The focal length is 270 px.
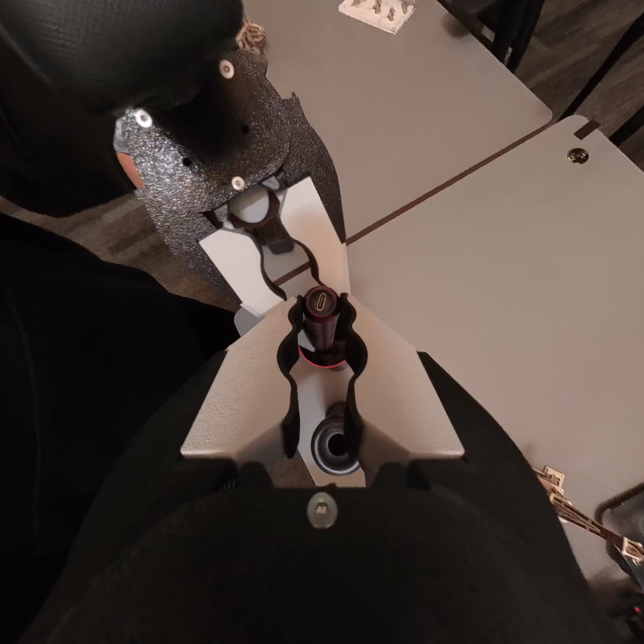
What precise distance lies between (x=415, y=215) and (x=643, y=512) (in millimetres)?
544

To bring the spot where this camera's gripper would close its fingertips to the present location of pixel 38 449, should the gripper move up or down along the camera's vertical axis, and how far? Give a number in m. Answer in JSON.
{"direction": "down", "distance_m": 0.100}

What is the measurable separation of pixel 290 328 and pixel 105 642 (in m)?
0.082

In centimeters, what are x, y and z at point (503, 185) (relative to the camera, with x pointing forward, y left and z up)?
(49.4, -33.2, 24.9)

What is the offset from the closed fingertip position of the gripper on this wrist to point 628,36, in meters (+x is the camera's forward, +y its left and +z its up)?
(0.567, -0.817, 0.745)

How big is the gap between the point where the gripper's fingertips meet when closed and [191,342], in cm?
28.7

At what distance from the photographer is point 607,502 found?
1.257 ft

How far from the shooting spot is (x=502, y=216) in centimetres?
48.3

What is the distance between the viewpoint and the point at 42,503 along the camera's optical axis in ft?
0.577

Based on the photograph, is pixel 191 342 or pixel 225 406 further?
pixel 191 342

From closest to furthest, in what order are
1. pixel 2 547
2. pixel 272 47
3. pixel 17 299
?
pixel 2 547 < pixel 17 299 < pixel 272 47

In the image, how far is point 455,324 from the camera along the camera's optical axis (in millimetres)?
454

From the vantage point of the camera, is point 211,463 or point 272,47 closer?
point 211,463

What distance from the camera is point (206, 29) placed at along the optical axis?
5.3 cm

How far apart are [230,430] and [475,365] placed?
0.461 m

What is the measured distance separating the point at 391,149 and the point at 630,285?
18.96 inches

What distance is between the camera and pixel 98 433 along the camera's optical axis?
0.717ft

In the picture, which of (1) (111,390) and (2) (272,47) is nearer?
(1) (111,390)

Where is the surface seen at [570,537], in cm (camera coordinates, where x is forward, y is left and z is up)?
(38.2, -35.0, -30.5)

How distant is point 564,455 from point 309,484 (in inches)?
35.36

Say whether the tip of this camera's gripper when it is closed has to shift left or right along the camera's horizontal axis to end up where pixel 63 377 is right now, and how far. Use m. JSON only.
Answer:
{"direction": "left", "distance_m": 0.202}

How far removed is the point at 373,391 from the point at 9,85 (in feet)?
0.834

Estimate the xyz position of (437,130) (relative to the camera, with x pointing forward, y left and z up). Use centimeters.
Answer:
(56.1, -23.9, 39.6)

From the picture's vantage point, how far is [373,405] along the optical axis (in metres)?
0.074

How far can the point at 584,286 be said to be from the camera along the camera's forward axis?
445 millimetres

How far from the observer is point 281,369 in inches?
3.39

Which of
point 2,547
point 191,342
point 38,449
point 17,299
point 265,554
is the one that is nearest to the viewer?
point 265,554
